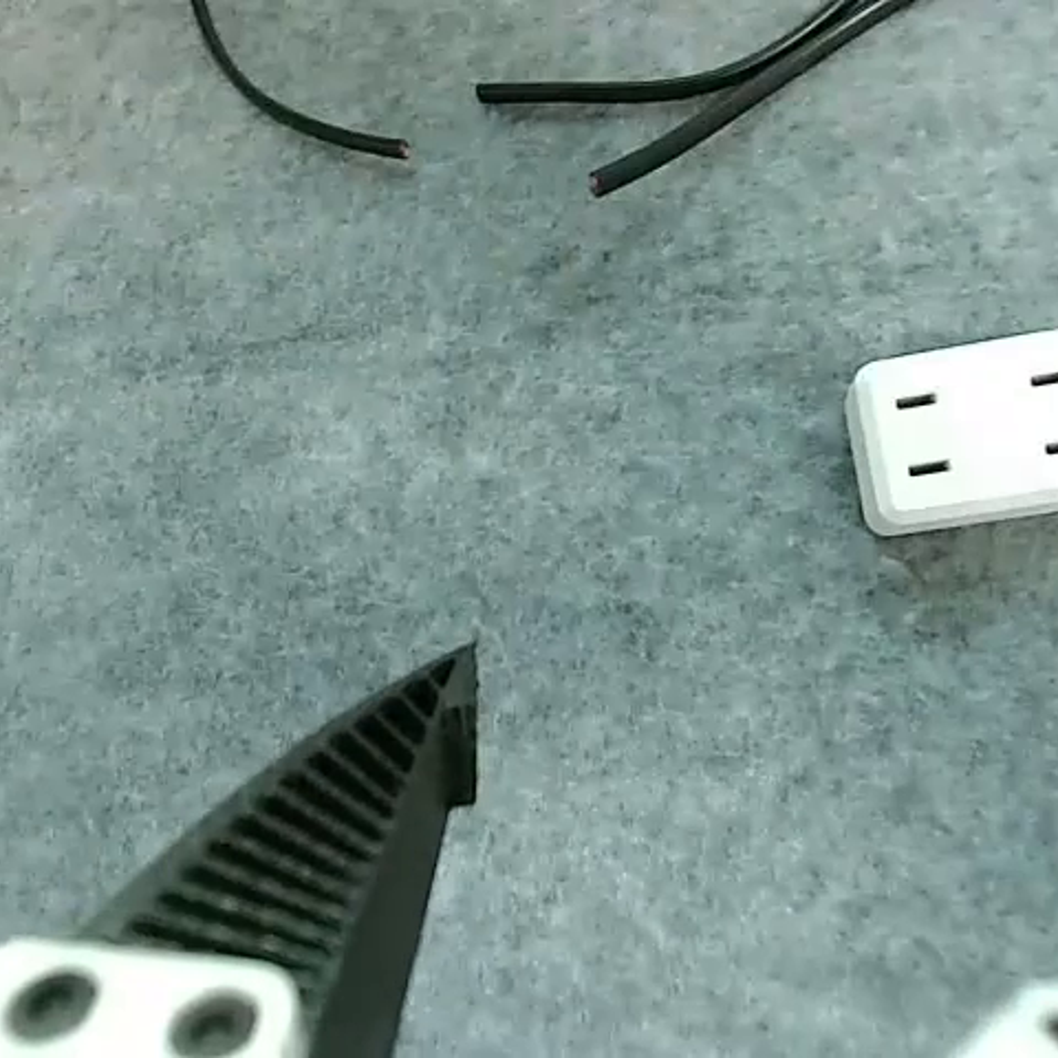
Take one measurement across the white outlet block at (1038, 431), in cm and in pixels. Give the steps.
Real size ~ 3.0 cm
Edge pixels: (1022, 336), (1053, 510)
Apparent size = sqrt((1053 - 1022)**2 + (510 - 336)**2) = 177 px
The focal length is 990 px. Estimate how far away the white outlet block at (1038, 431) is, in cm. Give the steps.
Distance = focal length * real size / apparent size = 990 * 3.0 / 177 = 16.8 cm
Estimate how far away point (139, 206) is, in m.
0.255
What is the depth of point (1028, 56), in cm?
19.8
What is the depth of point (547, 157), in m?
0.224
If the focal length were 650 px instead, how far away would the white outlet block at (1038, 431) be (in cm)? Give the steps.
Distance = focal length * real size / apparent size = 650 * 3.0 / 177 = 11.0 cm
